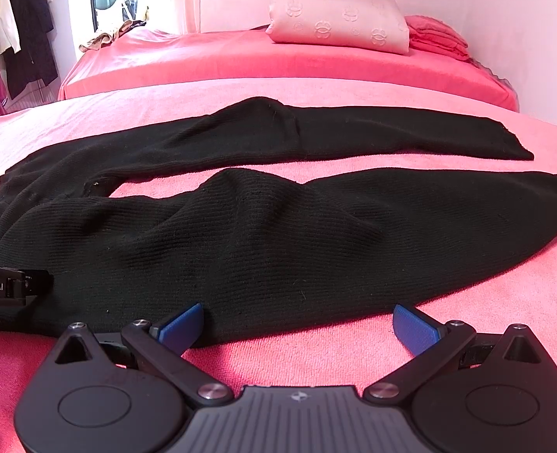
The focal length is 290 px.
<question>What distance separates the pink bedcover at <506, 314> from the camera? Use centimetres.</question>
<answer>13 cm</answer>
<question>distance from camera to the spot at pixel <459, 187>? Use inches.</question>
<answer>8 in</answer>
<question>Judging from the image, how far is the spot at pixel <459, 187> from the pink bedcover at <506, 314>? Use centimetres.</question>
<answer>11 cm</answer>
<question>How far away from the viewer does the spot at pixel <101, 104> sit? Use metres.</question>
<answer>0.45 m</answer>
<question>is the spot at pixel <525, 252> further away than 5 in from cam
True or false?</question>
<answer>true</answer>
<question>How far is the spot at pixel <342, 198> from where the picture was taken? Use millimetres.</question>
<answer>198 mm</answer>
